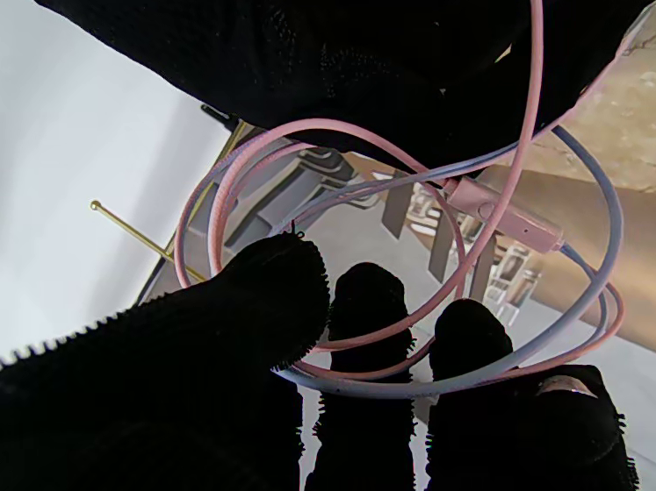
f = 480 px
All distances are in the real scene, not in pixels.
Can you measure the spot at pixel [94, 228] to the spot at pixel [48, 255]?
0.15 m.

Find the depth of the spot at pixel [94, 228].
1.53 m.

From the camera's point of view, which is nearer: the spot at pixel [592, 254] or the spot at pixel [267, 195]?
The spot at pixel [592, 254].

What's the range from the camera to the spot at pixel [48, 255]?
1.50 m.

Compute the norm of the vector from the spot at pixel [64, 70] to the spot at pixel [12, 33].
0.13 m.

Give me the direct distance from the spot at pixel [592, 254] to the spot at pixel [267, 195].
0.63 m.

